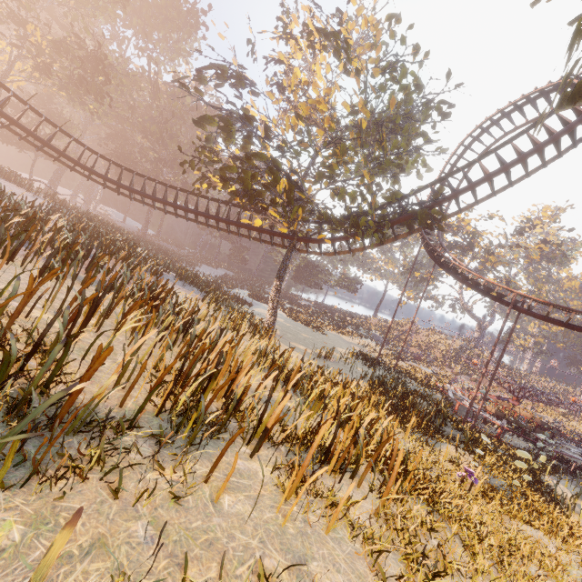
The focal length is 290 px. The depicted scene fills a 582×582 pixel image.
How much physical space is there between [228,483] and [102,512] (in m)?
1.69

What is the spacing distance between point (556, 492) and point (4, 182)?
149 ft

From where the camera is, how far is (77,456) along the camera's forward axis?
3.07 meters

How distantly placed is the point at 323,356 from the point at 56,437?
70.1 ft

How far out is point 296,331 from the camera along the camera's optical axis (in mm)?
28344

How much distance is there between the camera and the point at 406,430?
12406 mm

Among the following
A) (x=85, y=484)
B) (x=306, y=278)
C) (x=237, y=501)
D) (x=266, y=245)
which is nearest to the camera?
(x=85, y=484)

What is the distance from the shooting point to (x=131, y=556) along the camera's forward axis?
244 centimetres

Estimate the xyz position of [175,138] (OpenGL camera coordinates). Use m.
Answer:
(-19.50, 25.62, -48.94)

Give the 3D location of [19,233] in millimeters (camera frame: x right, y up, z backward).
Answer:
(-6672, 1419, -7152)

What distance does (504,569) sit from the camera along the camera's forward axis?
5289 millimetres

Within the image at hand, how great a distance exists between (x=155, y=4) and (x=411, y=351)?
237ft

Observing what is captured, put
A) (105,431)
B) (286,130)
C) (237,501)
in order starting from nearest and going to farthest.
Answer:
(105,431)
(237,501)
(286,130)

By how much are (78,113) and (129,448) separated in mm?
72734

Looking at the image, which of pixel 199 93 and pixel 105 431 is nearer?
pixel 105 431

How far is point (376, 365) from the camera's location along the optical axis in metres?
25.5

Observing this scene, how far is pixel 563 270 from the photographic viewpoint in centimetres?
7200

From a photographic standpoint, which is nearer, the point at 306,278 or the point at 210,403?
the point at 210,403

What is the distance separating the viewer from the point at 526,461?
17547mm

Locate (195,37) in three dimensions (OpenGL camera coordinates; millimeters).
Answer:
(-16515, 43597, -50094)

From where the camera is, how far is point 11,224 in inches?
362

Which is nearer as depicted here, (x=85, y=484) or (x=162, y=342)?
(x=85, y=484)

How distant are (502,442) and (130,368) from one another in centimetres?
2597
